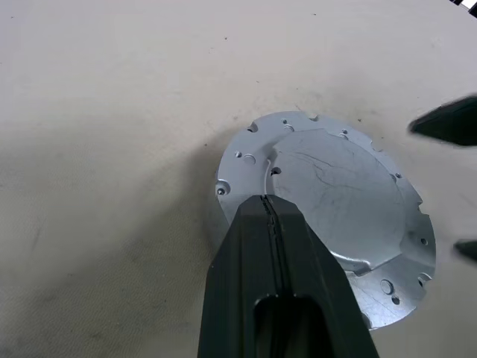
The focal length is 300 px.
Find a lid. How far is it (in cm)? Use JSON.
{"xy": [340, 205], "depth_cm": 11.1}
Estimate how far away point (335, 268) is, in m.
0.063
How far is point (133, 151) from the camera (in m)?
0.133
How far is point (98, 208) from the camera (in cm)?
11.5
